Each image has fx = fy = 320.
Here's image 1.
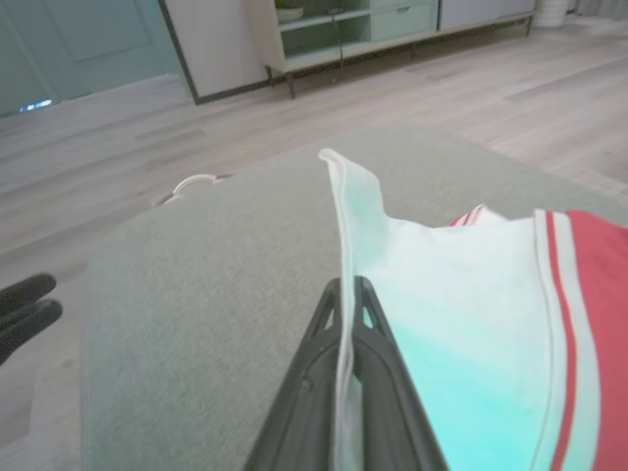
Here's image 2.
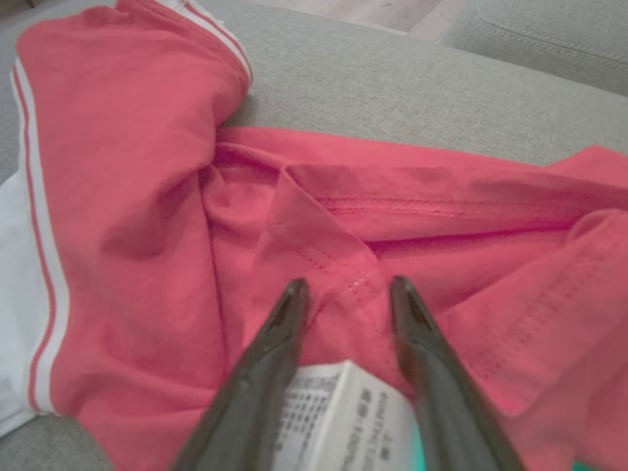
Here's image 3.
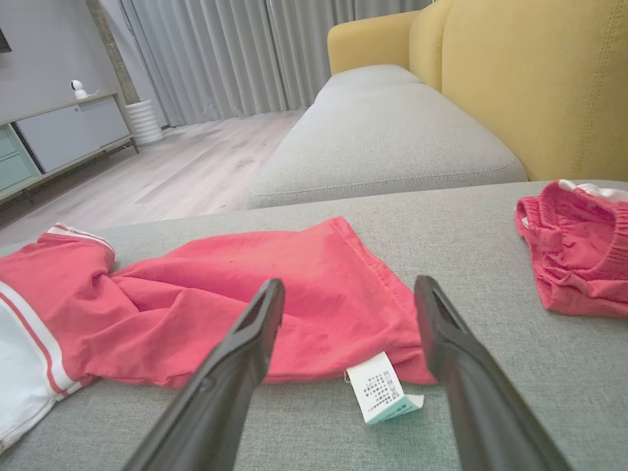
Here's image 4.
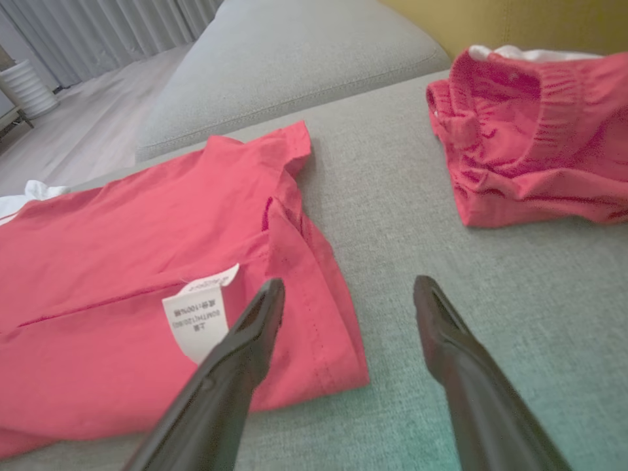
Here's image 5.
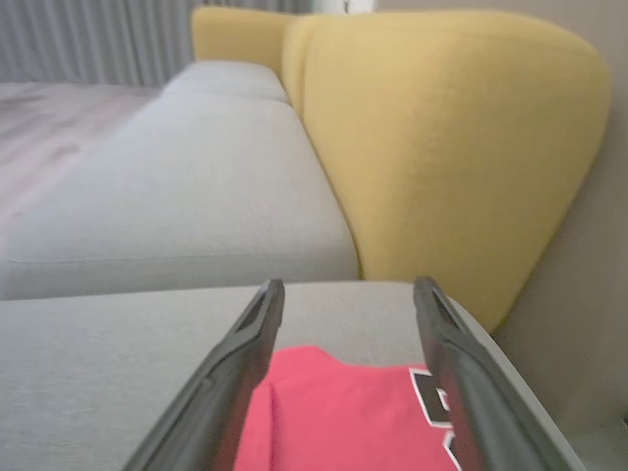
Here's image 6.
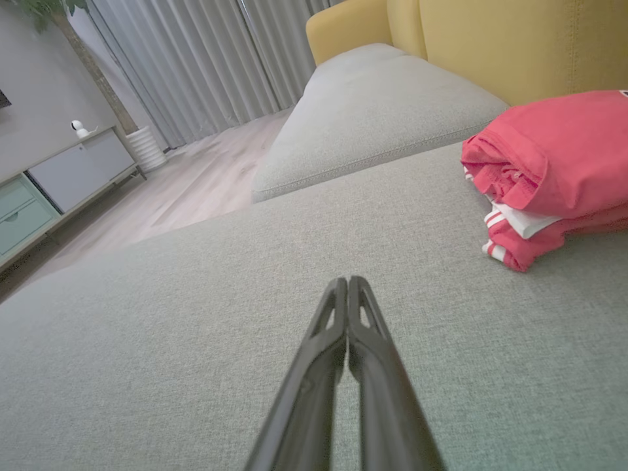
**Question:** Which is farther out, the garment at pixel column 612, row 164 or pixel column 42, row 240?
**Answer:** pixel column 42, row 240

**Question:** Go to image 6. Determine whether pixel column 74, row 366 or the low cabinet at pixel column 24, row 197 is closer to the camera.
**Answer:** pixel column 74, row 366

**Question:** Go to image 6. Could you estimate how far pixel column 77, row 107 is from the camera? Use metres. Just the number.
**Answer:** 2.95

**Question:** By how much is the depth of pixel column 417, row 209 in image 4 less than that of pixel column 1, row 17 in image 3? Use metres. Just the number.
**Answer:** 2.07

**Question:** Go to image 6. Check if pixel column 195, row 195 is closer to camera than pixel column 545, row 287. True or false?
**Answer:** False

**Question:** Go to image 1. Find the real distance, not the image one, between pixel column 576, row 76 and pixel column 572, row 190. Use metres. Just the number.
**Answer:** 1.86

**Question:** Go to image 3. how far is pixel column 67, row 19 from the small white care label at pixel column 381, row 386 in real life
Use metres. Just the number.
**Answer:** 3.75

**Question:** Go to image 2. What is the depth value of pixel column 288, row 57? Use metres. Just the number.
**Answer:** 0.24

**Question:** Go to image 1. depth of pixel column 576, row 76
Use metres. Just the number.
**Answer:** 1.57

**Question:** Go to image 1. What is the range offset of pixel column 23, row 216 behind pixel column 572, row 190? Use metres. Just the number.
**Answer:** 0.92

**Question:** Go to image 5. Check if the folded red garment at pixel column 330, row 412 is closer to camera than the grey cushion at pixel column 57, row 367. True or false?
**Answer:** True

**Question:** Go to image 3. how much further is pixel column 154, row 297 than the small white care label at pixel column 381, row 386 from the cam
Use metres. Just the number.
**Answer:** 0.08

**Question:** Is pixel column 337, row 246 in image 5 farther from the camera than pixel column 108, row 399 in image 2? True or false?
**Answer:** True

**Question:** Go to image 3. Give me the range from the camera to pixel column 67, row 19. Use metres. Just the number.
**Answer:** 2.78

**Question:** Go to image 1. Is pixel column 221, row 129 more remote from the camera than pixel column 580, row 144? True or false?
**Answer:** True

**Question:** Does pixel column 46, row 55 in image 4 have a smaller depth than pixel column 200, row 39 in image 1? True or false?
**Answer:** False

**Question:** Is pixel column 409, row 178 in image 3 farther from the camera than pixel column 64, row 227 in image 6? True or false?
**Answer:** False

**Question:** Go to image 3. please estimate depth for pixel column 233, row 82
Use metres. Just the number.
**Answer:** 3.64

